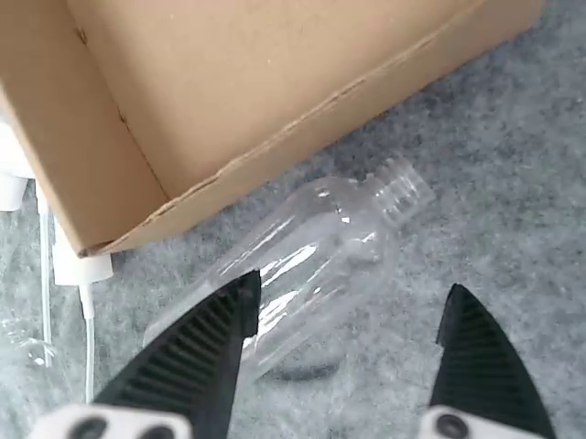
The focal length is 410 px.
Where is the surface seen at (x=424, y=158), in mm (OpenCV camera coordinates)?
(42, -21, 141)

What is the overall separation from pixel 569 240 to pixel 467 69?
2.48 inches

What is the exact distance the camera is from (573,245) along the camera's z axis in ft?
0.42

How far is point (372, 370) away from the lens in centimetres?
15.3

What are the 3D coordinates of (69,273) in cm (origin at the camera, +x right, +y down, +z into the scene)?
(-10.2, 2.4, 18.1)

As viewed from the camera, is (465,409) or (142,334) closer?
(465,409)

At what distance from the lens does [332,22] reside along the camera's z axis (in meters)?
0.15

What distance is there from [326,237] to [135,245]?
6.9cm

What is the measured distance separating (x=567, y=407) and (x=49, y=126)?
0.656 feet

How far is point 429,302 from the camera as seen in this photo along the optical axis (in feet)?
0.47

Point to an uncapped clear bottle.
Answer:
[320,248]

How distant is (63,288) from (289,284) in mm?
111

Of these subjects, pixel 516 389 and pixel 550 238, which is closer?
pixel 516 389

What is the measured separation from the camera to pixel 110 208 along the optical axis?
0.15 metres

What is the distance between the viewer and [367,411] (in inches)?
6.12

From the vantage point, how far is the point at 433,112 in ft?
0.45

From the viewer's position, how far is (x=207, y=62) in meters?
0.17
